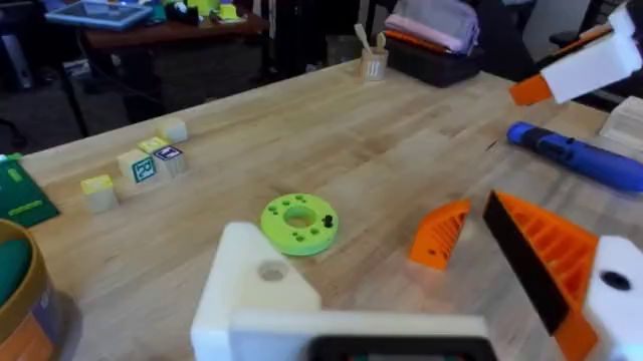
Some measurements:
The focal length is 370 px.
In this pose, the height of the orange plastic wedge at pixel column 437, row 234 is 3 in.
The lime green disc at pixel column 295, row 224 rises 1 in from the table.
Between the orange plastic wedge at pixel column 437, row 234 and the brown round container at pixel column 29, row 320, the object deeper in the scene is the orange plastic wedge.
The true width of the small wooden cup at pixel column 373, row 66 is 2 in.
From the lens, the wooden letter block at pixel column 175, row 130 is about 21 in away.
